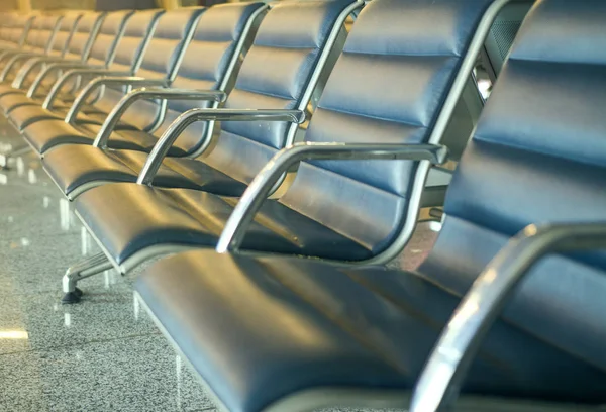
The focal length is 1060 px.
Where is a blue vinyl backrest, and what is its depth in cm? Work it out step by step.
Pixel: (156, 63)
Edges: (123, 120), (188, 8)
Size in pixels = √((188 − 123)² + (120 − 8)²) = 129 px
Physical size ≈ 42.0 cm
Depth = focal length × physical size / size in pixels = 1060 × 42.0 / 129 = 345.1 cm
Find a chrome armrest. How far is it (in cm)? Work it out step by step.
Pixel: (311, 153)
Edges: (226, 222), (440, 145)
Size in pixels = √((440 − 226)² + (222 − 145)²) = 227 px
Physical size ≈ 39.9 cm
Depth = focal length × physical size / size in pixels = 1060 × 39.9 / 227 = 186.3 cm
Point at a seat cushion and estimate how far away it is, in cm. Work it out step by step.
Pixel: (199, 223)
Edges: (76, 209), (371, 253)
Size in pixels = √((371 − 76)² + (253 − 209)²) = 298 px
Physical size ≈ 56.4 cm
Depth = focal length × physical size / size in pixels = 1060 × 56.4 / 298 = 200.6 cm
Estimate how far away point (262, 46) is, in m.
2.690
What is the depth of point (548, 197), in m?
1.725
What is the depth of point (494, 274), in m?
1.420
